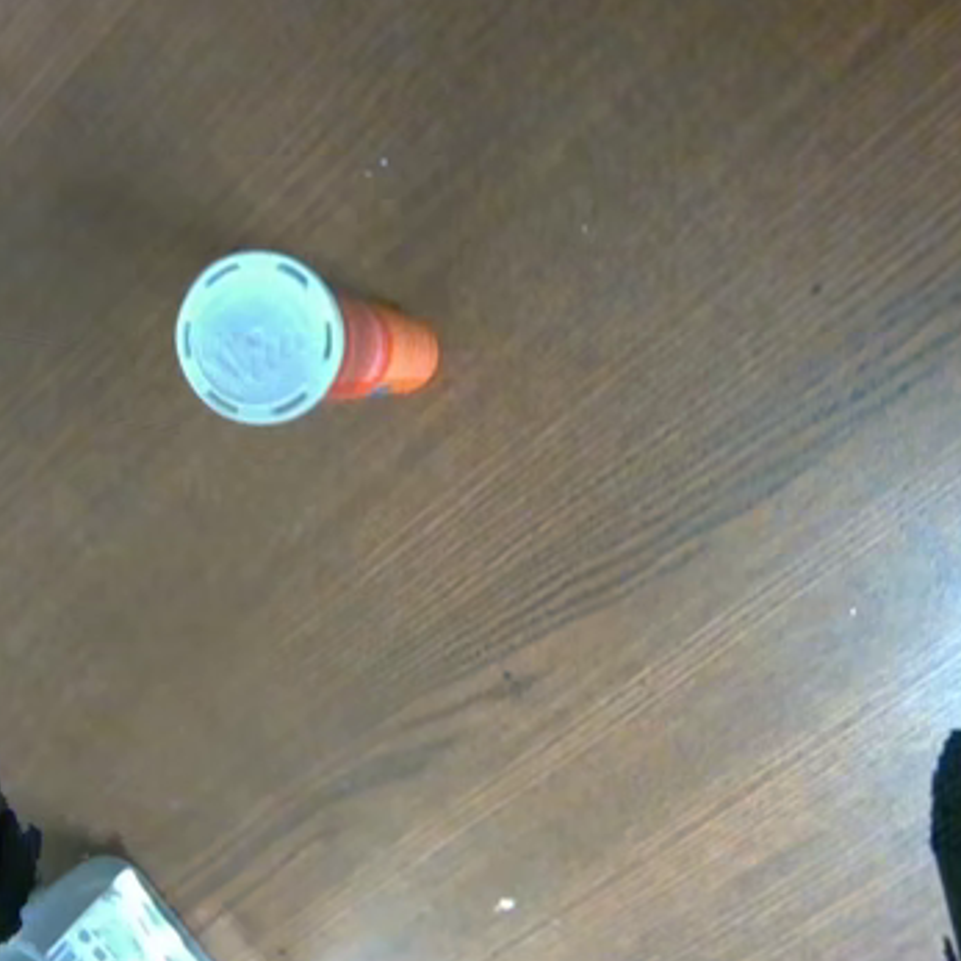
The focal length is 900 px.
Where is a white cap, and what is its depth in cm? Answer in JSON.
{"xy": [261, 328], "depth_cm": 18.1}
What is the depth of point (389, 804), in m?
0.335
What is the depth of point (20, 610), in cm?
35.3
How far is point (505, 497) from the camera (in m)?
0.315
